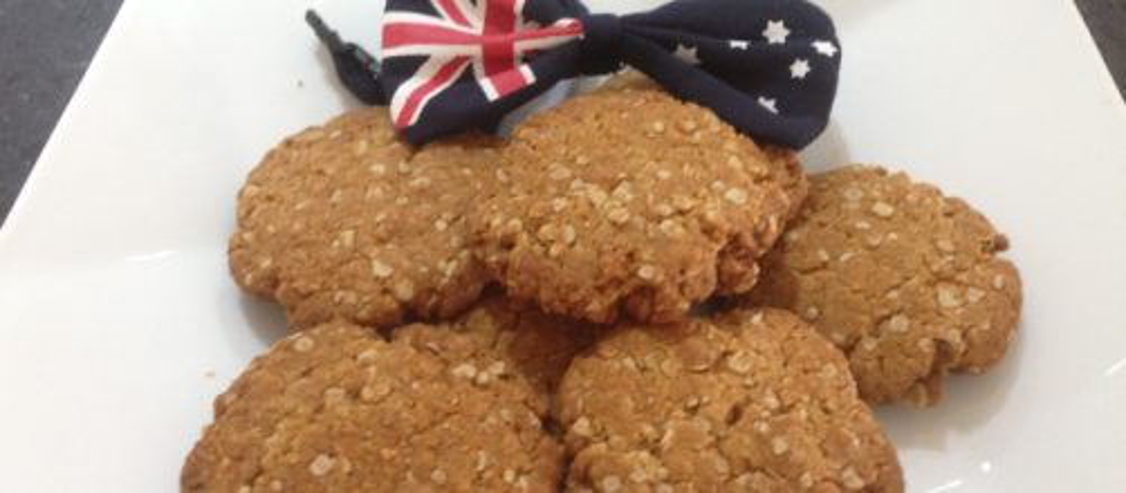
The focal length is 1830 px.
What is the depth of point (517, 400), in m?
0.428
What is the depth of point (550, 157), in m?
0.437
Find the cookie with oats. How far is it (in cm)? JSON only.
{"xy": [629, 209], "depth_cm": 41.9}
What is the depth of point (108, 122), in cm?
47.4
